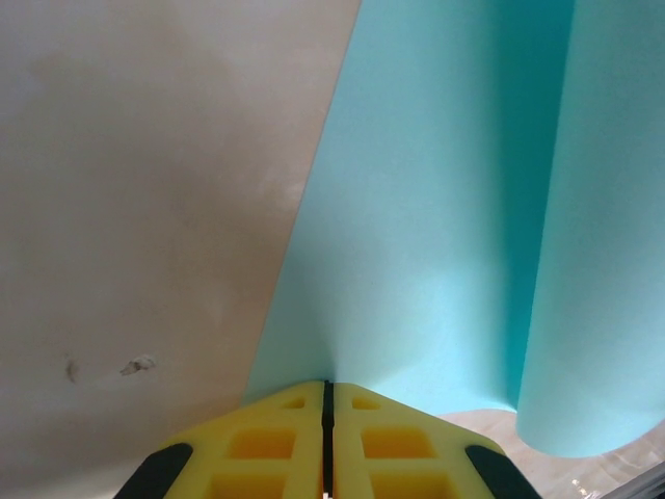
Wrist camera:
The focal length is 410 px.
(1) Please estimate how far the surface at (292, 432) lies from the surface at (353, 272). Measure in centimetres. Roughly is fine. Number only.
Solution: 3
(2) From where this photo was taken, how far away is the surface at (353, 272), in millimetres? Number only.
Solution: 81
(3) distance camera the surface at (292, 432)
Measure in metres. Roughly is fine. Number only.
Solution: 0.07
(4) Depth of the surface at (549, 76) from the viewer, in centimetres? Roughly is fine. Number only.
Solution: 8
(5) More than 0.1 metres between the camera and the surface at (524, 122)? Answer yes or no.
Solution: no
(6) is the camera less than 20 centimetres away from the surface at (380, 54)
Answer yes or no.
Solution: yes
